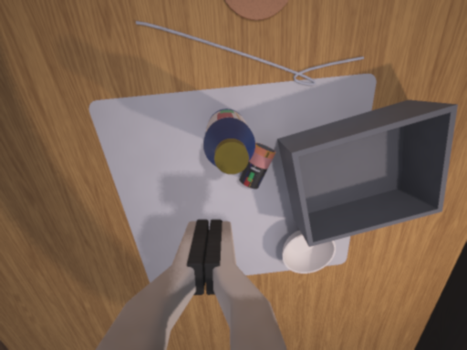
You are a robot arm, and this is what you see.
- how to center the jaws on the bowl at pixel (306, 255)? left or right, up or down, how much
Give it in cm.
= right by 15.7 and down by 23.1
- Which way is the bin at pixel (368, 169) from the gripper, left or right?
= right
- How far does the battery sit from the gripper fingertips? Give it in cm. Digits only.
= 19.4
